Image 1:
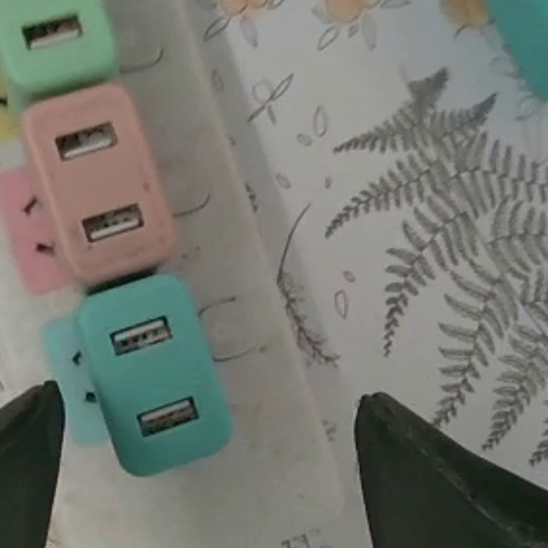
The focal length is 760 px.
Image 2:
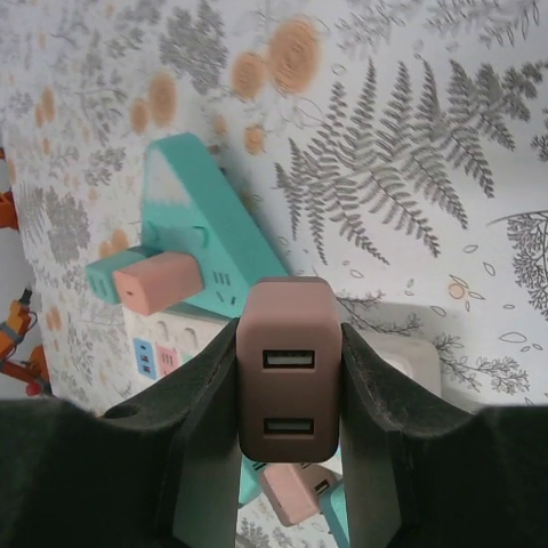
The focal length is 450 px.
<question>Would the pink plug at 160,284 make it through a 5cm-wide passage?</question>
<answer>yep</answer>
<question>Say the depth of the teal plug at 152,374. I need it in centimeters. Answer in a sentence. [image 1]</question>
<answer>It's 15.9cm away.</answer>
